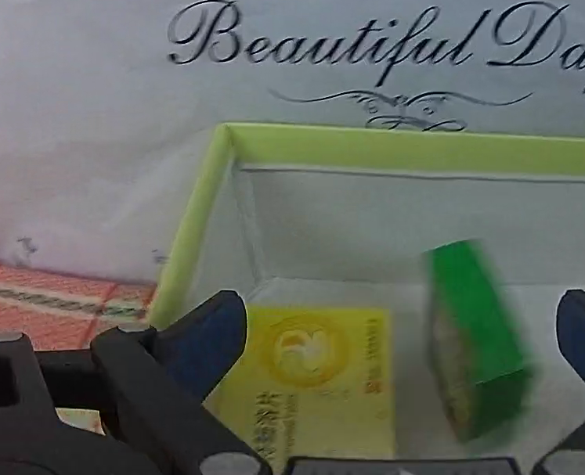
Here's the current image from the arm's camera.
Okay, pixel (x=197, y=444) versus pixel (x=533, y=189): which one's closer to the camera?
Pixel (x=197, y=444).

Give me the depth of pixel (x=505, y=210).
About 23cm.

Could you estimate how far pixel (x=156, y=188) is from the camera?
About 26cm.

